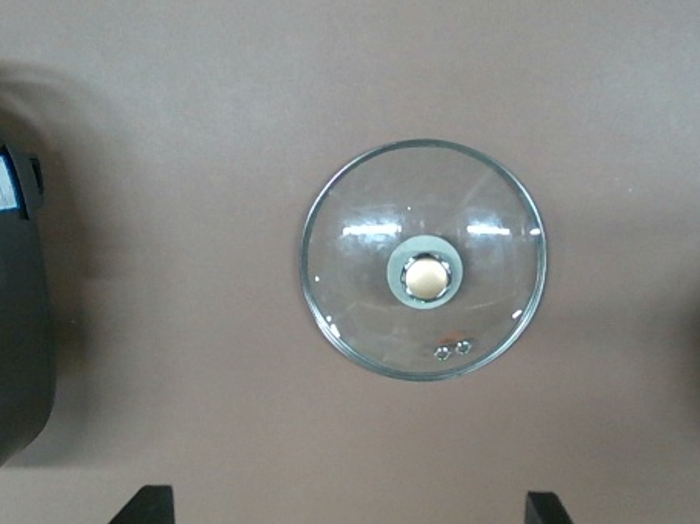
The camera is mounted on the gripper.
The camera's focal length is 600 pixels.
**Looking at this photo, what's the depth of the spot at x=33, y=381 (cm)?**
Estimated at 55.9 cm.

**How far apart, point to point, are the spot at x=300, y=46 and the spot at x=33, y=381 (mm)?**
About 394 mm, straight-line.

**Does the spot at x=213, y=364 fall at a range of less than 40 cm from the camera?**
nope

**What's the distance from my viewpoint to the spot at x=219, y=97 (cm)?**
The spot at x=219, y=97 sits about 57.3 cm away.

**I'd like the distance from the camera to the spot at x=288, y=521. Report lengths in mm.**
650 mm.

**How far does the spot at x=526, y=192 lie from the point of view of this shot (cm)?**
56.4 cm, roughly.

